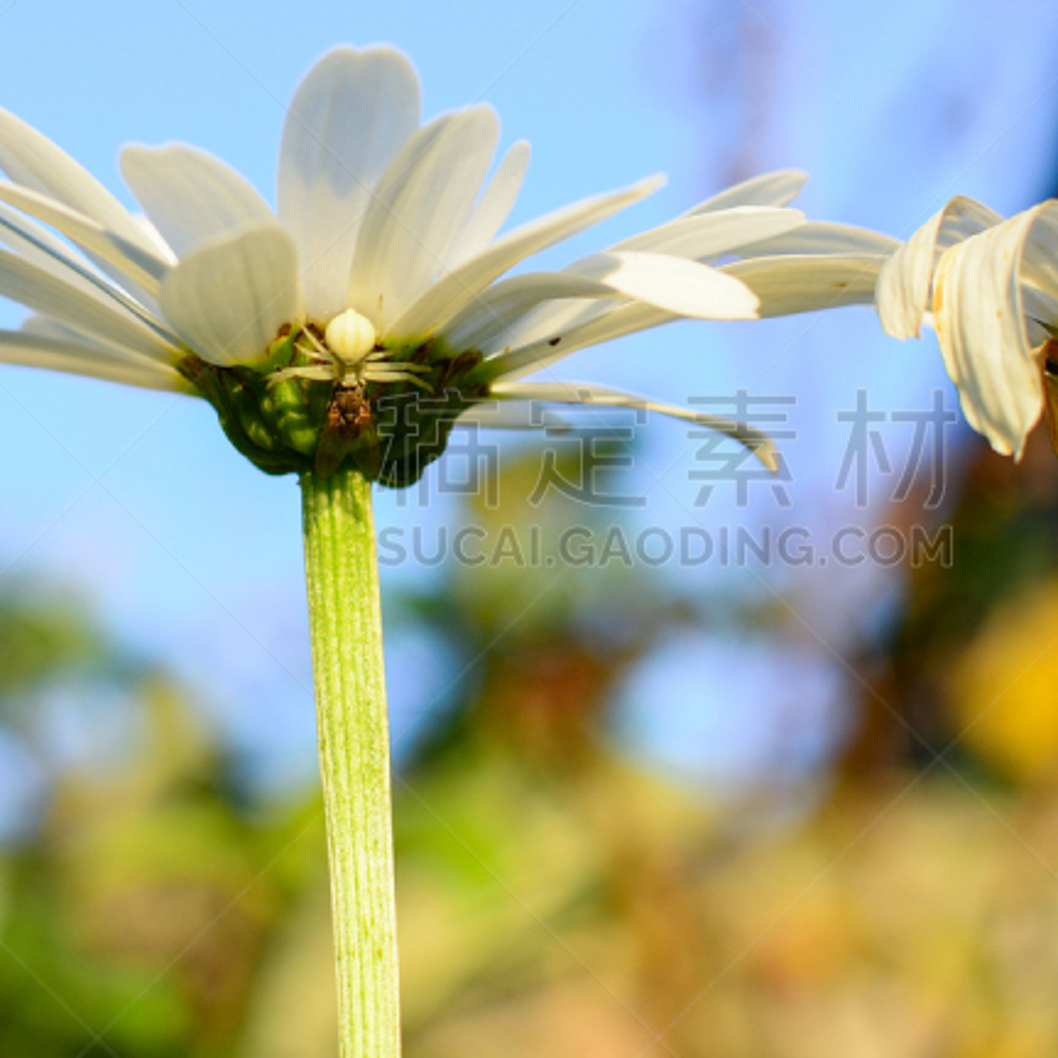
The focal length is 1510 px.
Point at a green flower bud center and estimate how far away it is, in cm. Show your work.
Position in the image: (341, 402)
Opposite edges: (197, 390), (481, 400)
Size in the image = sqrt((481 - 197)^2 + (400 - 390)^2) = 284 px
True size: about 1.7 cm
Depth = focal length * true size / size in the image = 1510 * 1.7 / 284 = 9.0 cm
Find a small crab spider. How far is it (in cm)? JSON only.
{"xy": [351, 371], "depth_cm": 9.0}
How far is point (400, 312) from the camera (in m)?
0.091
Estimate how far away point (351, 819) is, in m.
0.077
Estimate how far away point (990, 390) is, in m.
0.074
